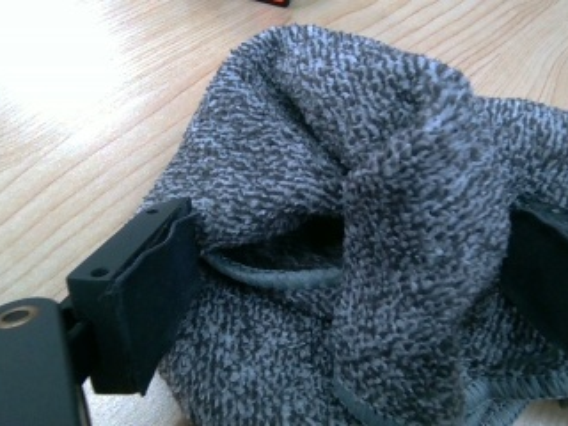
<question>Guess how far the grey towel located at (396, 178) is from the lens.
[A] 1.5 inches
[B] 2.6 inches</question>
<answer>[B]</answer>
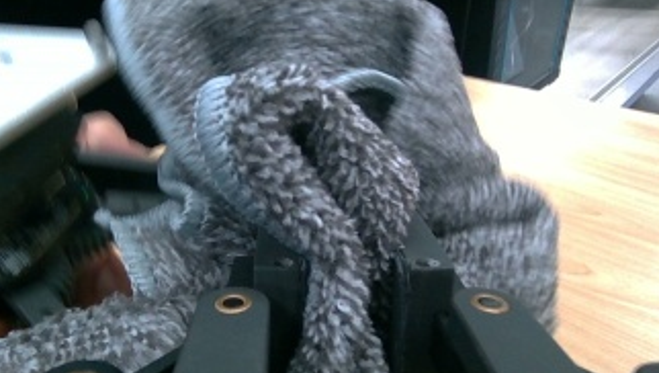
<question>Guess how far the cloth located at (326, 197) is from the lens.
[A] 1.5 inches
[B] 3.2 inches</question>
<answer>[B]</answer>
